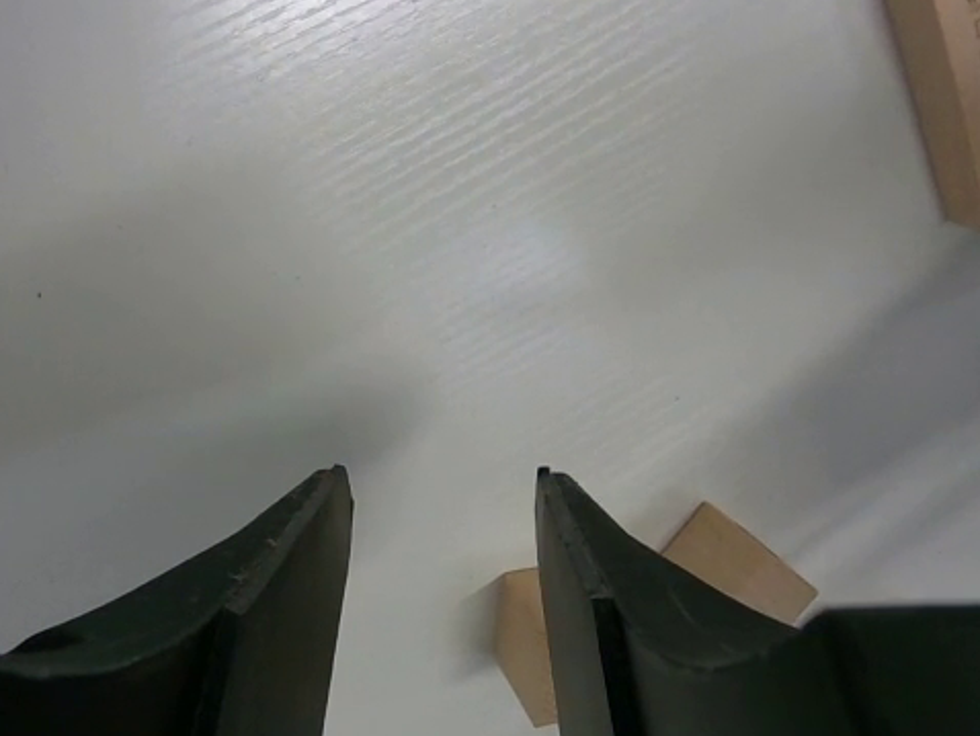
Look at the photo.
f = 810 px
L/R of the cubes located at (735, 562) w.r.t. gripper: right
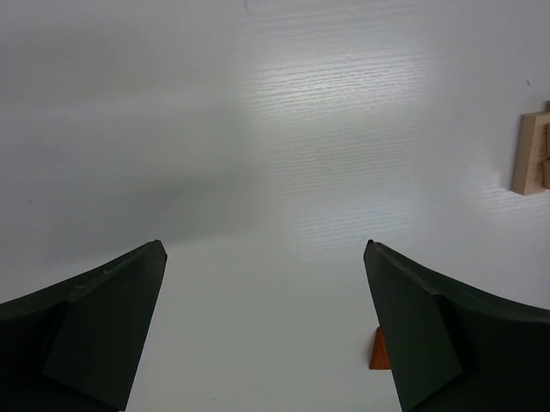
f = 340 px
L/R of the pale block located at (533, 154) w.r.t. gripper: right
